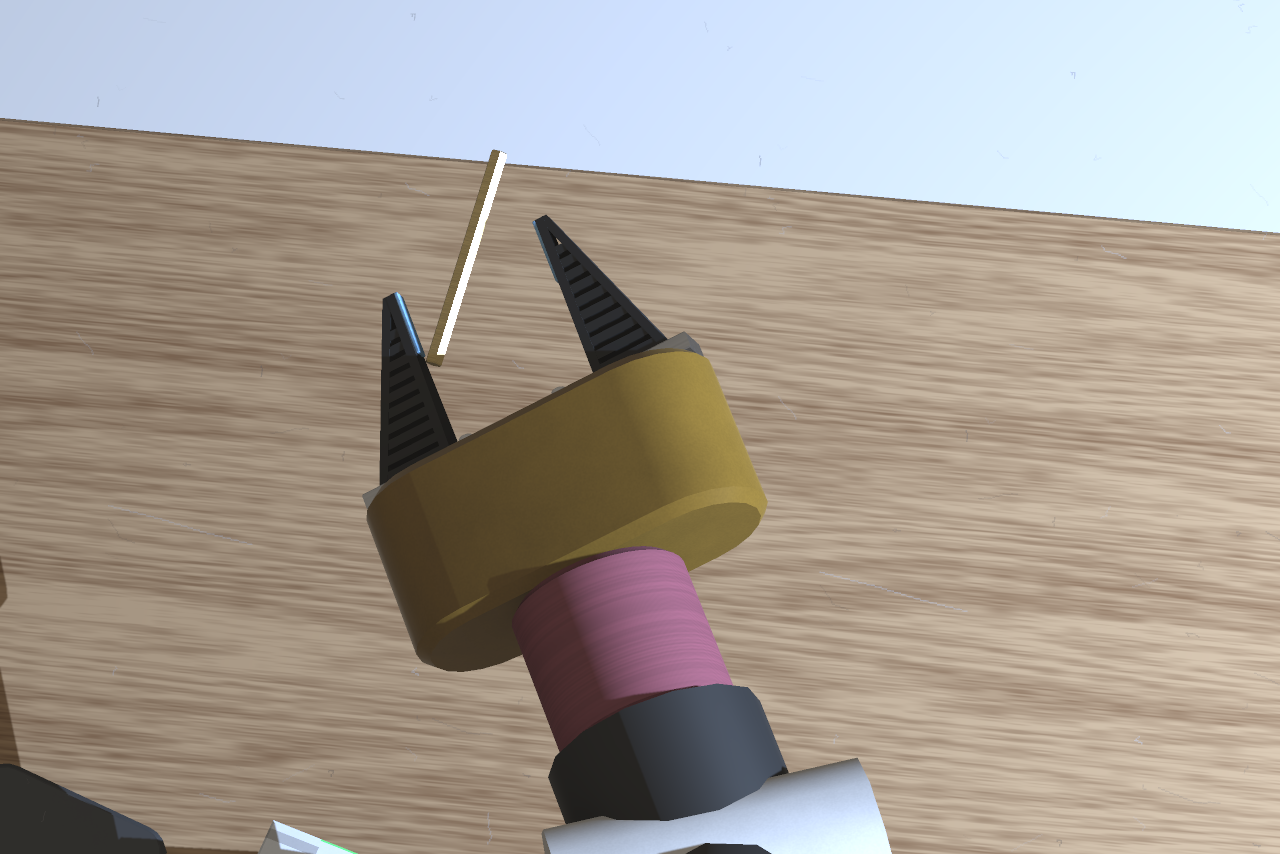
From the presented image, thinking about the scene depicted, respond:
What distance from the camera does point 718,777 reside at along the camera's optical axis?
151.6 centimetres

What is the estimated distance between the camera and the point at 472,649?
158.8 centimetres

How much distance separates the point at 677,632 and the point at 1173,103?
107.8 cm

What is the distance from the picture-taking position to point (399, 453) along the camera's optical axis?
5.284 feet

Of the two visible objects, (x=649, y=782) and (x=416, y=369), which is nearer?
(x=649, y=782)

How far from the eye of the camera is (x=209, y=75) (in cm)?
257.7

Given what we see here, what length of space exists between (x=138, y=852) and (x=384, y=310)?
21.3cm

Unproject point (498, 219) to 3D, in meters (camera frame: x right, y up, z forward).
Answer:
(-0.051, 0.075, 1.788)

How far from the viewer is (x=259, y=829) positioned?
1.706 meters

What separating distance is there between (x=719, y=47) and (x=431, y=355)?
981mm

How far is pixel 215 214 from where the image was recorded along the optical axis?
179.0 centimetres

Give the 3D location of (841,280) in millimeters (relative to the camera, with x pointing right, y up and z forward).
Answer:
(72, 53, 1778)

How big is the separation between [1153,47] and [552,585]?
3.589ft

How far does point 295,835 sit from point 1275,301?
0.403 m

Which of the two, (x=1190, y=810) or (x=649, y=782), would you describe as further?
(x=1190, y=810)

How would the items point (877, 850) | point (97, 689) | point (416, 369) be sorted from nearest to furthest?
point (877, 850) → point (416, 369) → point (97, 689)

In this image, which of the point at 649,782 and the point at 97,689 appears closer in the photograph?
the point at 649,782

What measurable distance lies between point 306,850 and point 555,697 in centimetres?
15.3

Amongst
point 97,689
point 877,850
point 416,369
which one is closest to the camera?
point 877,850

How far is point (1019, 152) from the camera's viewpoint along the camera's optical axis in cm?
255.6

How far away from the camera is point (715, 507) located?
5.104 ft

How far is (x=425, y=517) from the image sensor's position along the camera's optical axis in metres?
1.578

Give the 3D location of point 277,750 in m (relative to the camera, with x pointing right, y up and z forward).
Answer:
(-0.125, -0.112, 1.716)
